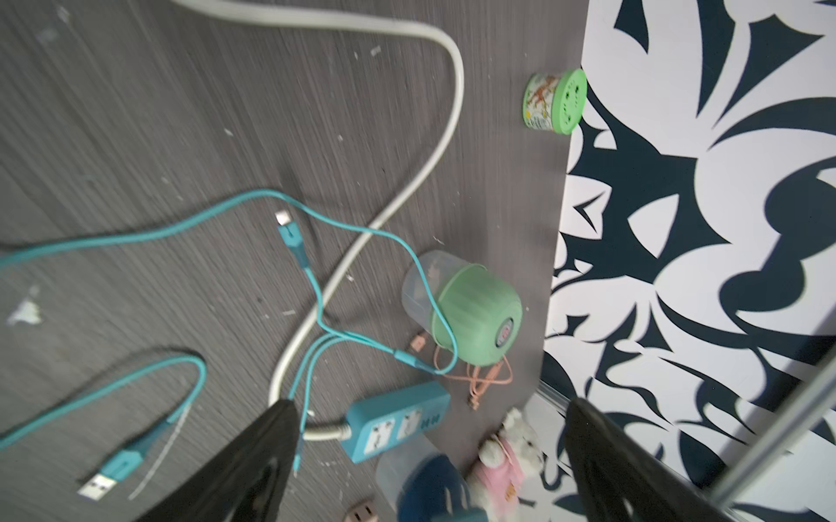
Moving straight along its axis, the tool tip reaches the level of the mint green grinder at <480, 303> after 0.148 m.
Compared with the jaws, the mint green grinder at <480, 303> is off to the right.
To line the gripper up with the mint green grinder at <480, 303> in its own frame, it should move 0.048 m to the right and 0.066 m down.
